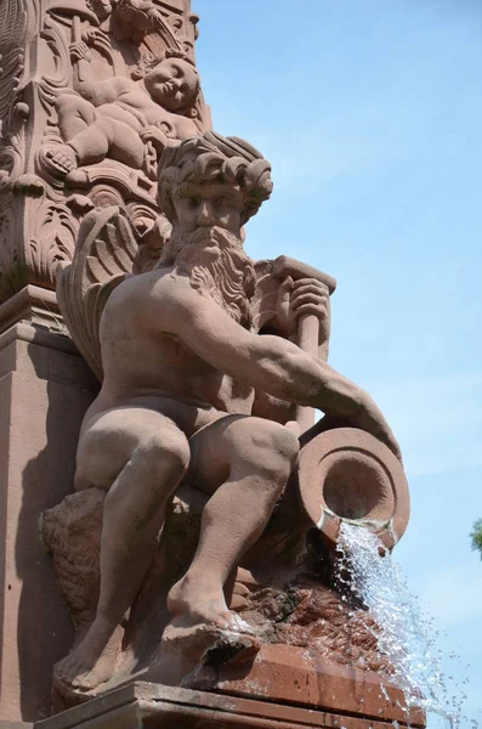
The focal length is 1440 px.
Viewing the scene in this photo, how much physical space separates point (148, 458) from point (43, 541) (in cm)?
85

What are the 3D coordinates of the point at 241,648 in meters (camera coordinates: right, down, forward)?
(0.00, 0.99, 5.00)

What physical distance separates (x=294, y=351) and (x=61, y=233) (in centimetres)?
170

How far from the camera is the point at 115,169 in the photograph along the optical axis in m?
7.47

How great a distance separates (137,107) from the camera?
779 cm

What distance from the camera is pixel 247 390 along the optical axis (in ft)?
21.0

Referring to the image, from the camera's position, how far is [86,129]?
24.3 ft

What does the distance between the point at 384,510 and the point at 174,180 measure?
1680 mm

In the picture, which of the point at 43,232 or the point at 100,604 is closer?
the point at 100,604

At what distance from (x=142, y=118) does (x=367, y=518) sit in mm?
2830

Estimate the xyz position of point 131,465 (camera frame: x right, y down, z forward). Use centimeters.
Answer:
(-42, 39, 559)

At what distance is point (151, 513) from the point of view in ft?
18.3

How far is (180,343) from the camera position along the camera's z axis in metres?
6.04

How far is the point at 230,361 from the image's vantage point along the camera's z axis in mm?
5828

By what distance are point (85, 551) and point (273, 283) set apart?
68.4 inches

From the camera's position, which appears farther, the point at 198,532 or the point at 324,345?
the point at 324,345

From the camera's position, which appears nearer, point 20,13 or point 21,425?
point 21,425

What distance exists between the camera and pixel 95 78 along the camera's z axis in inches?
305

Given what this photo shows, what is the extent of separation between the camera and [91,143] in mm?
7367

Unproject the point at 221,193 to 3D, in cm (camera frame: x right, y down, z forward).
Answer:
(-8, -73, 615)

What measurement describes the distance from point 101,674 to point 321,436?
1322 millimetres
